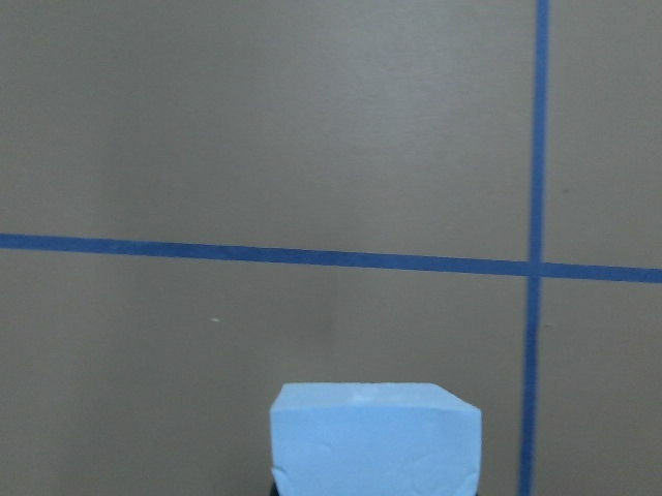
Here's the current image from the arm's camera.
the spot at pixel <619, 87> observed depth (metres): 0.350
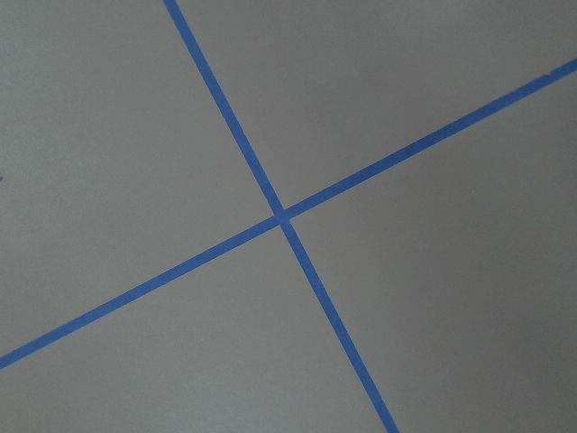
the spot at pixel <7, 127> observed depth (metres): 0.388
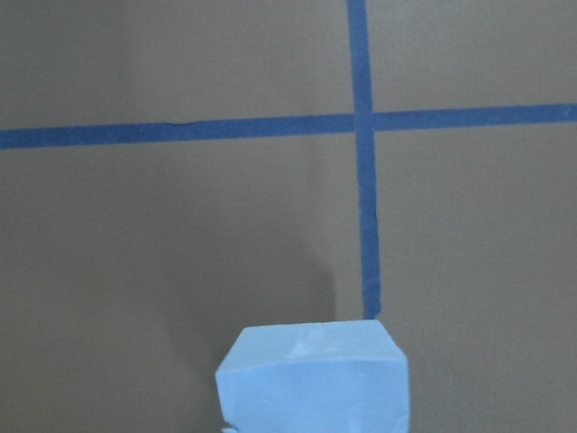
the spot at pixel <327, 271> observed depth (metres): 0.221
